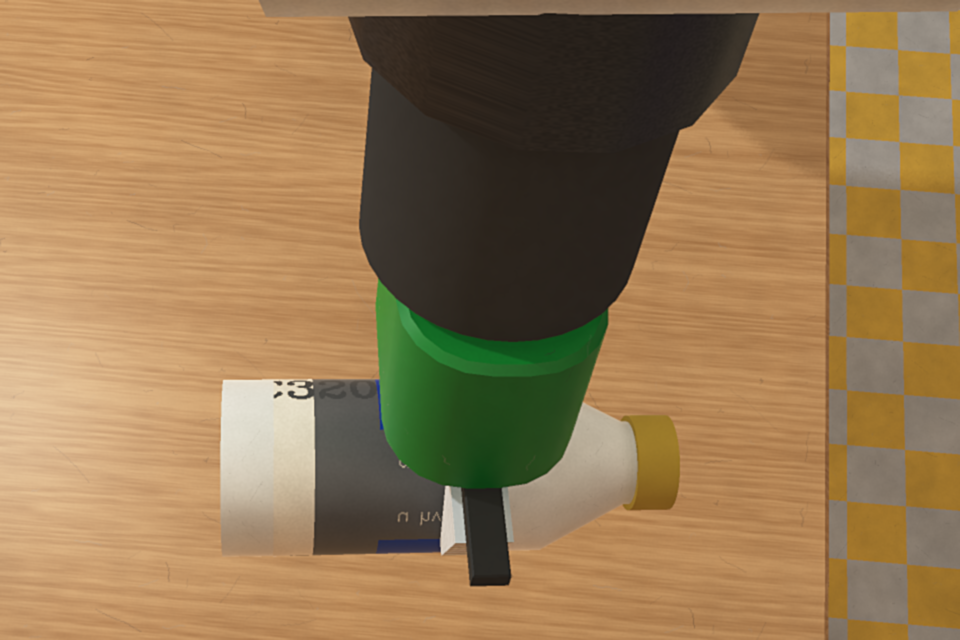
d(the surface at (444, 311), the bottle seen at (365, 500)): 0.105 meters
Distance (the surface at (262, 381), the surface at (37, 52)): 0.281 meters
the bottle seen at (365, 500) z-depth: 0.408 meters
